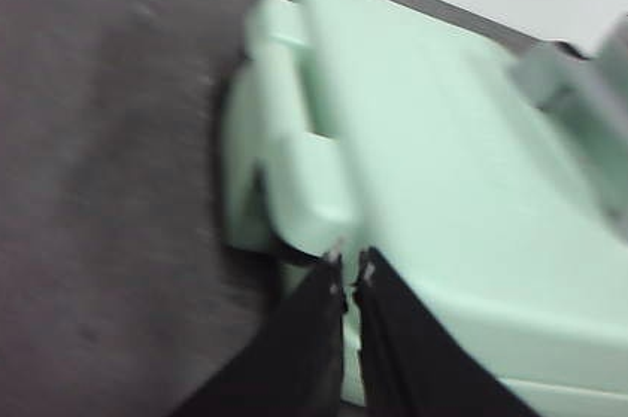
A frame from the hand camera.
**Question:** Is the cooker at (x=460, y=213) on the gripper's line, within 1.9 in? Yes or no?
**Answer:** no

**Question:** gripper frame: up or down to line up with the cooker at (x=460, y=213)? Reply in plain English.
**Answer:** In the gripper frame, pointing straight at the cooker at (x=460, y=213) requires the gripper to move down.

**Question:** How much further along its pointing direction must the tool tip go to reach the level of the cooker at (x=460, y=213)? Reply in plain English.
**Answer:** The axial distance from the jaws to the cooker at (x=460, y=213) is 0.127 m.

